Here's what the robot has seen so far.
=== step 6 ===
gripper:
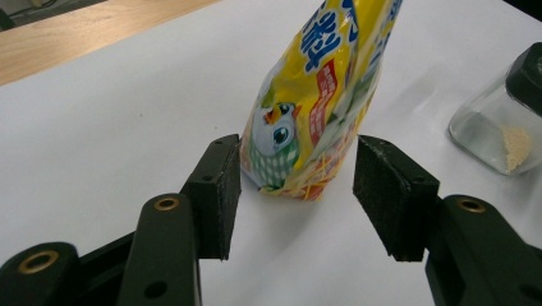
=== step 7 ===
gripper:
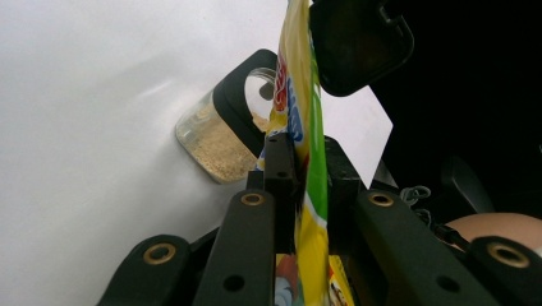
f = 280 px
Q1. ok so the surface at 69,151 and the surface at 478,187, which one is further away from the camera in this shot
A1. The surface at 478,187

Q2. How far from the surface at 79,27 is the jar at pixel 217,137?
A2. Around 0.133 m

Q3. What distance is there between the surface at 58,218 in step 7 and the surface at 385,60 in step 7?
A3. Around 0.239 m

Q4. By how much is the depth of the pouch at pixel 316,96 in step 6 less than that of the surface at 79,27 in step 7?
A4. 0.068 m

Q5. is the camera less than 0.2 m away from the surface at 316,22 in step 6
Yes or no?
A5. Yes

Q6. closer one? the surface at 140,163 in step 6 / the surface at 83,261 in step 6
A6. The surface at 83,261 in step 6

